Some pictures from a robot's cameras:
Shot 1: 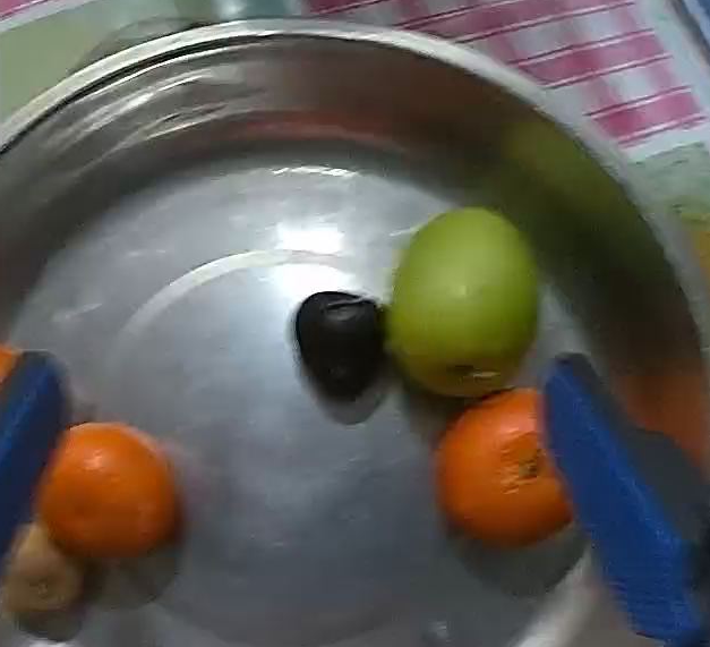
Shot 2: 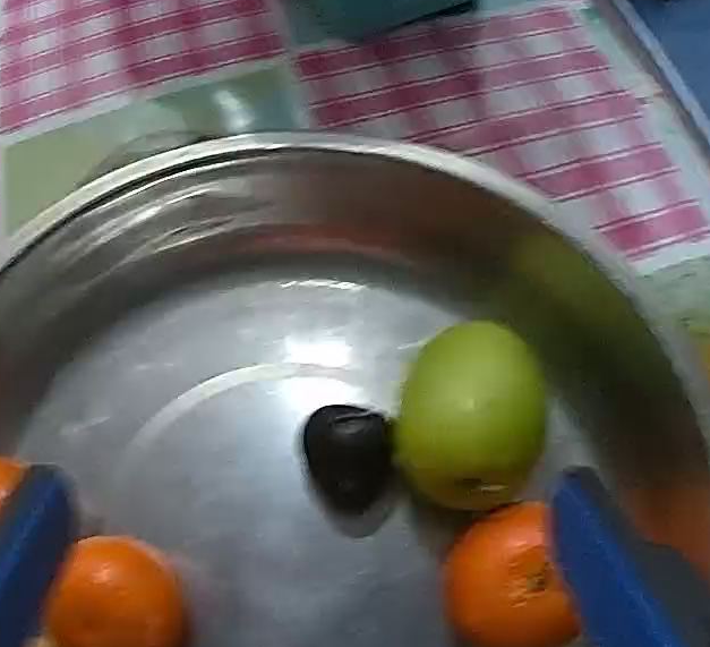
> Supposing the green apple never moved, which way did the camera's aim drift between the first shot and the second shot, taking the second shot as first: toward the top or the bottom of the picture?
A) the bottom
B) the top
A
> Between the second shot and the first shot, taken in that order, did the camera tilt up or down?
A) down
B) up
A
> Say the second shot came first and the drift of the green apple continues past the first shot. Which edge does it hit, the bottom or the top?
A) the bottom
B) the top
B
